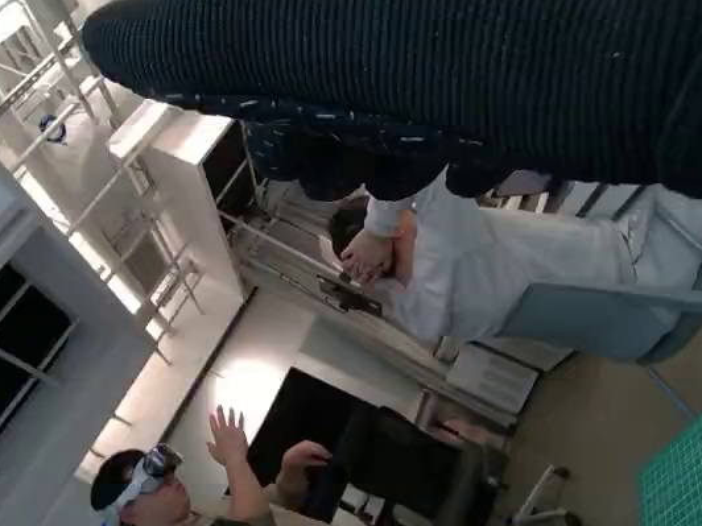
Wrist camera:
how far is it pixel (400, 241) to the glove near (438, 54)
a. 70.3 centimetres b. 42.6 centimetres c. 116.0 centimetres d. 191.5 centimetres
c. 116.0 centimetres

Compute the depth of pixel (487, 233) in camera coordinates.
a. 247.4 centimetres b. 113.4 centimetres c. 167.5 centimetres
b. 113.4 centimetres

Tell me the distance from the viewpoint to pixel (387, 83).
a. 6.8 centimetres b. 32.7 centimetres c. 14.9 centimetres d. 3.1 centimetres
a. 6.8 centimetres

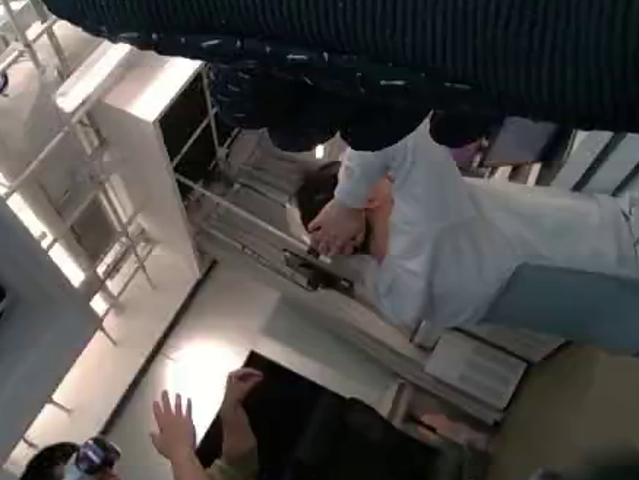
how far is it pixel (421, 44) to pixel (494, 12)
0.9 centimetres

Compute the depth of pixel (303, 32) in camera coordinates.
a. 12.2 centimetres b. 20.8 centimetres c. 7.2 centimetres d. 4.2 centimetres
c. 7.2 centimetres

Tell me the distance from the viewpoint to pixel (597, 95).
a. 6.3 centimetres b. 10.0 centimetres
a. 6.3 centimetres

